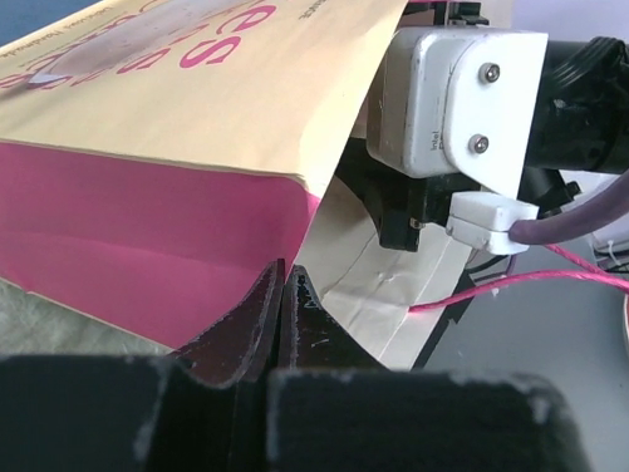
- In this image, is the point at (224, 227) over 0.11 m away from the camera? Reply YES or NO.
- YES
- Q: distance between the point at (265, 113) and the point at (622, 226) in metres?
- The distance is about 0.841 m.
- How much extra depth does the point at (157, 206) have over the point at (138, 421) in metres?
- 0.125 m more distance.
